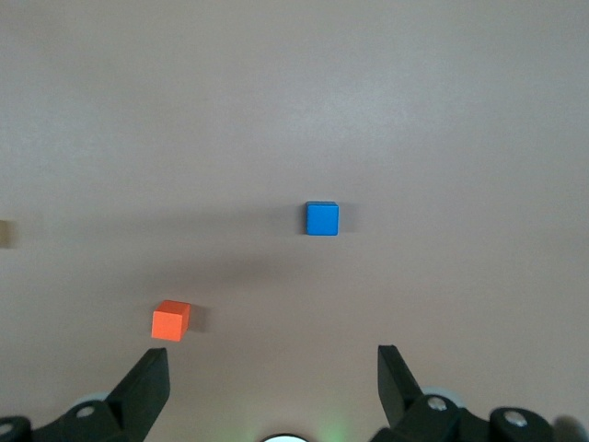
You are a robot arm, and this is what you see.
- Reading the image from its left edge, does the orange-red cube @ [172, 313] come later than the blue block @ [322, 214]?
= no
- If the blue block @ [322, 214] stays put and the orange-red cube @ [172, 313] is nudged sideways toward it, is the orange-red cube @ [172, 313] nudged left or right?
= right
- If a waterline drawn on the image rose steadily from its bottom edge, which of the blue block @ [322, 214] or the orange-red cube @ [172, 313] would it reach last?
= the blue block
